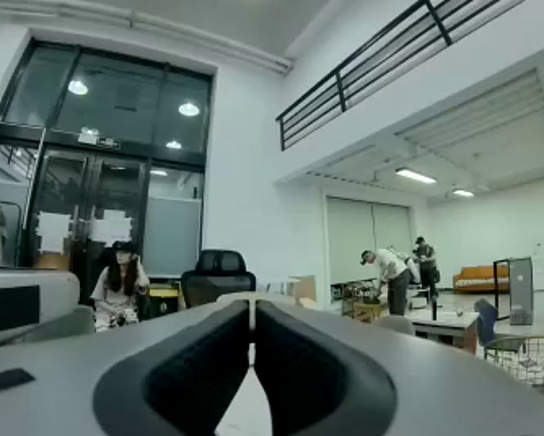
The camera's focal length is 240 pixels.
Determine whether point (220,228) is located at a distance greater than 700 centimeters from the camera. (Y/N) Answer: N
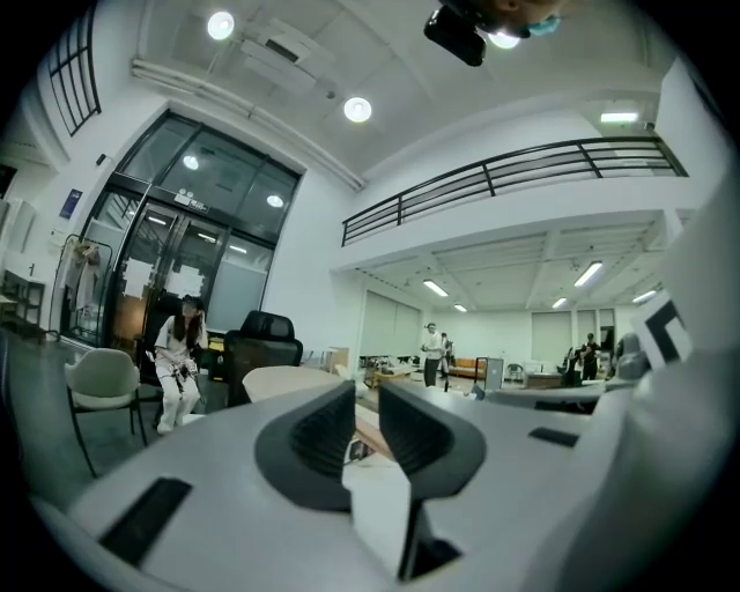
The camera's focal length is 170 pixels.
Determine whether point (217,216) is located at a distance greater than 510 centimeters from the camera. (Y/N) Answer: N
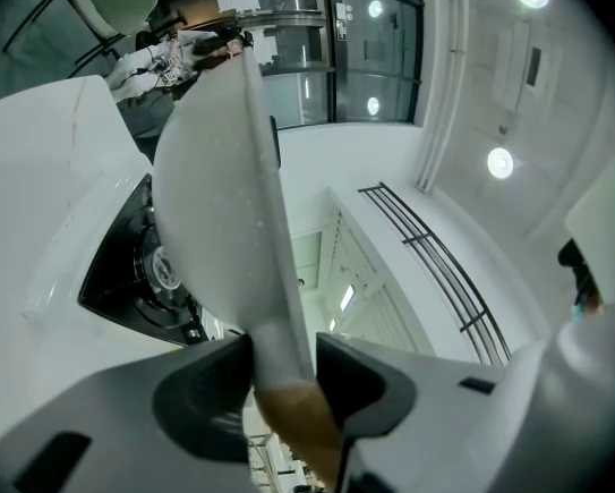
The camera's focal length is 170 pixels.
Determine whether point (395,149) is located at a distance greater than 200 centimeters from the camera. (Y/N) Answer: Y
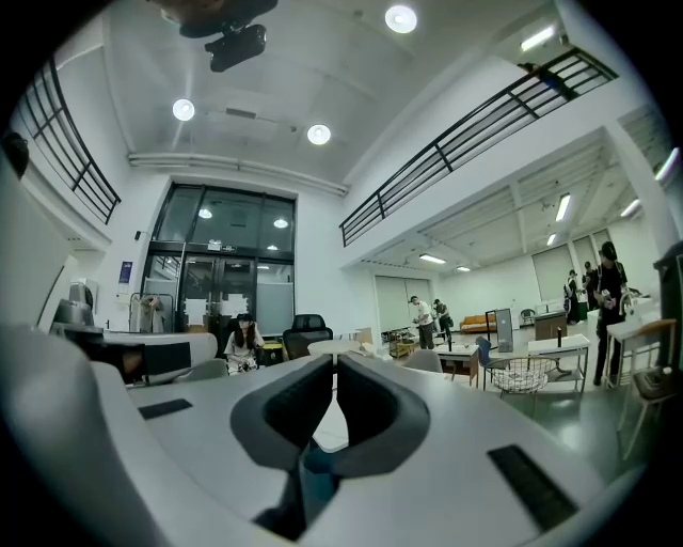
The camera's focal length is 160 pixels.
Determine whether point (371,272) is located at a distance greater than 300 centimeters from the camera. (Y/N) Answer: Y
